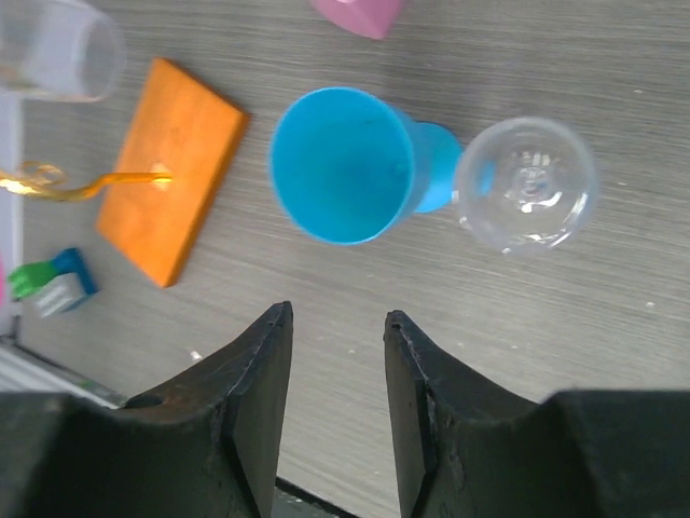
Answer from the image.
<question>What's the depth to point (516, 190)? Answer in centimeters.</question>
<answer>It's roughly 21.1 cm from the lens.</answer>
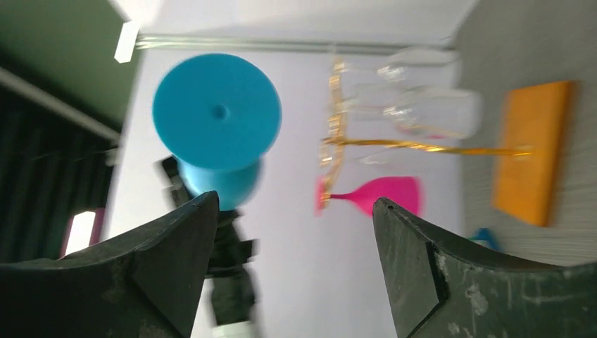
<question>What's the depth to point (533, 34)? Answer in centimeters.</question>
<answer>It's roughly 50.5 cm from the lens.</answer>
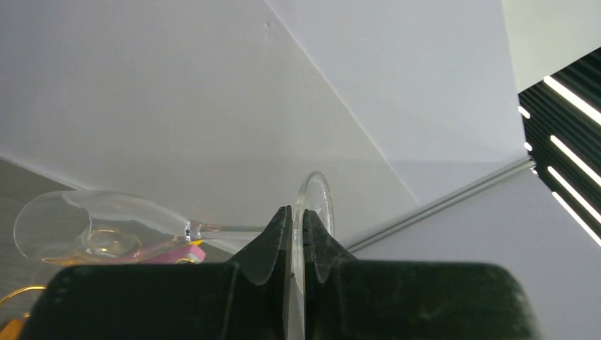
<question>What's the depth to point (554, 227)? Answer in centimeters.</question>
<answer>It's roughly 85.3 cm from the lens.</answer>
